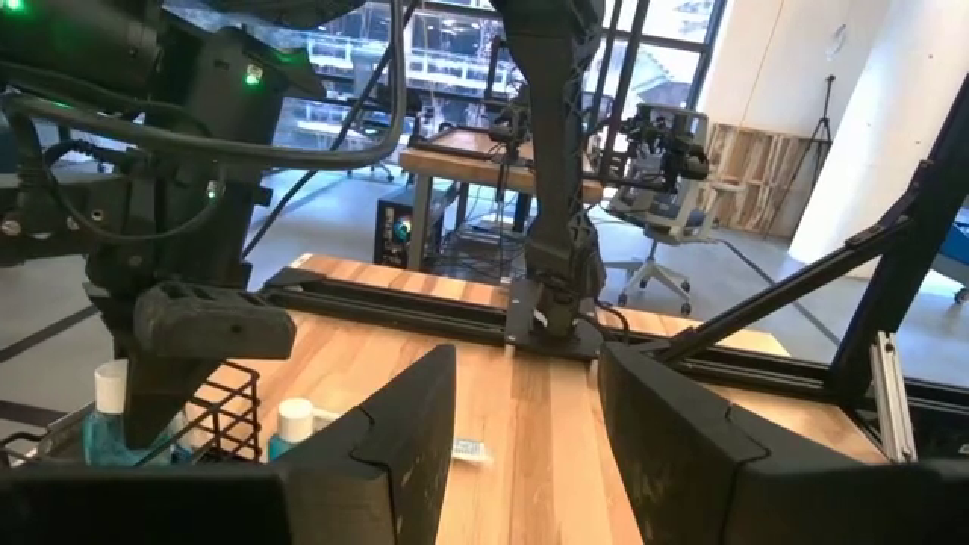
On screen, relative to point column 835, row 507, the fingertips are higher.
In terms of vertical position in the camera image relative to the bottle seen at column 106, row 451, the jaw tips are further up.
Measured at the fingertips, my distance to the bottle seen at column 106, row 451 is 26.1 cm.
